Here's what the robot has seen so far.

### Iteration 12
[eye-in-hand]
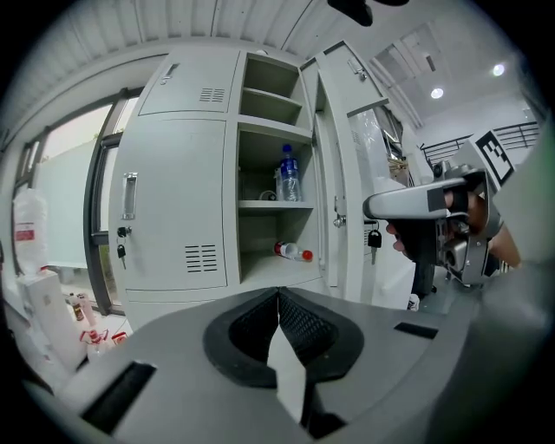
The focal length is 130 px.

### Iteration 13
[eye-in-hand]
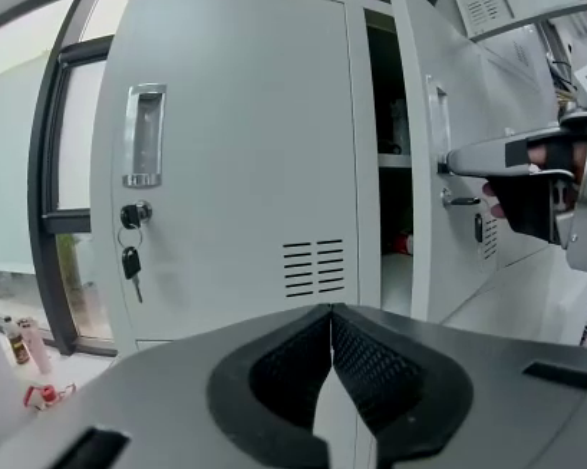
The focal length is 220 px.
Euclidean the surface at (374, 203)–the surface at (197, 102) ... 22.2 cm
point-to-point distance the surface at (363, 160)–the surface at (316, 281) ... 14.7 cm
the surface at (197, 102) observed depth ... 19.1 cm
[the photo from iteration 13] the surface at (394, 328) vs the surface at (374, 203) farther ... the surface at (374, 203)
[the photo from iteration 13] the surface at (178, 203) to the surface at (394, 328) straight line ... 21.0 cm
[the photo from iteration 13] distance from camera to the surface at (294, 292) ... 23.8 cm
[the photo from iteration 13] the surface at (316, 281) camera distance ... 24.0 cm
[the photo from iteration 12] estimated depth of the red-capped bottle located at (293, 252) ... 53.0 cm
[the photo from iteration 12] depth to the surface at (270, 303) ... 9.0 cm
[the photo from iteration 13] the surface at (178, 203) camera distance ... 20.5 cm
